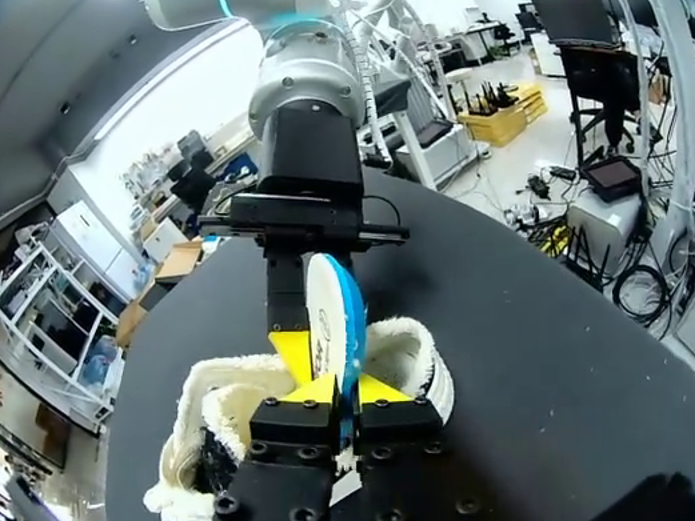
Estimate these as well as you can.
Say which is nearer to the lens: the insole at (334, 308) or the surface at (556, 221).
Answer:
The insole at (334, 308).
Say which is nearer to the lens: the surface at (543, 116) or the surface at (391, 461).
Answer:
The surface at (391, 461).
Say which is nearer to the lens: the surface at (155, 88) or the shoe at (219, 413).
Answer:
The shoe at (219, 413).
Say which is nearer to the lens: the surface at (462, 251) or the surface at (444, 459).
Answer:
The surface at (444, 459).
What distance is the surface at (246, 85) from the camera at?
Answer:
~144.6 inches.
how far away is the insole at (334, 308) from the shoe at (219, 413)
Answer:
~3.0 inches.
